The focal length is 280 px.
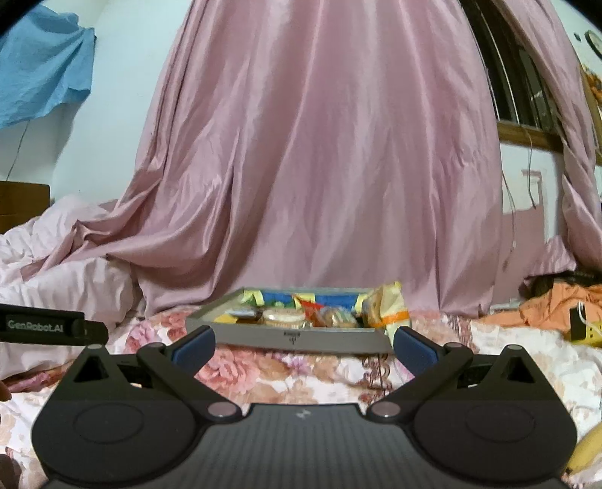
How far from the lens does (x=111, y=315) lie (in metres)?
0.48

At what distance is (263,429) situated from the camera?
4.9 centimetres

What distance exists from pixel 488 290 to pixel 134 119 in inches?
56.47

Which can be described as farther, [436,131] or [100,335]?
[436,131]

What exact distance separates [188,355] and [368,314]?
302 mm

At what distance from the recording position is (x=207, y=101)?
2.258 ft

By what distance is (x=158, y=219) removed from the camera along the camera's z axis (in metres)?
0.67

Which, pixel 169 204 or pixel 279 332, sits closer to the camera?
pixel 279 332

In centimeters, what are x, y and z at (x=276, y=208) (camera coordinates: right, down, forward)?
(-7.7, -14.4, 76.4)

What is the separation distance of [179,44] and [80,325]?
943 mm

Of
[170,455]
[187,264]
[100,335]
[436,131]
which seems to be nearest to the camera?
[170,455]

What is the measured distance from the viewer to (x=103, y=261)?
0.48 metres

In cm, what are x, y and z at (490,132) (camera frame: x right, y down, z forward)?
(50.4, -34.7, 56.9)

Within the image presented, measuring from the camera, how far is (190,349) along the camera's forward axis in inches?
3.86

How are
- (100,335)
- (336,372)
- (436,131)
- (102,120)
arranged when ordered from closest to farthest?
(100,335) < (336,372) < (436,131) < (102,120)

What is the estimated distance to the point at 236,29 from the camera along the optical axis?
0.66 metres

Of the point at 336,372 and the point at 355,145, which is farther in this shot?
the point at 355,145

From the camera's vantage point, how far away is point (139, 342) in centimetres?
44.8

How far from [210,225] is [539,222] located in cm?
102.4

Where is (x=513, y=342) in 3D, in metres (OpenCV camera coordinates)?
(0.398, 0.157, 0.402)

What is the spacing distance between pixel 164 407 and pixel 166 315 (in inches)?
21.25

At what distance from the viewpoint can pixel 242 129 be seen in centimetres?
64.3

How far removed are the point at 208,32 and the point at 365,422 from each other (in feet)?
3.27
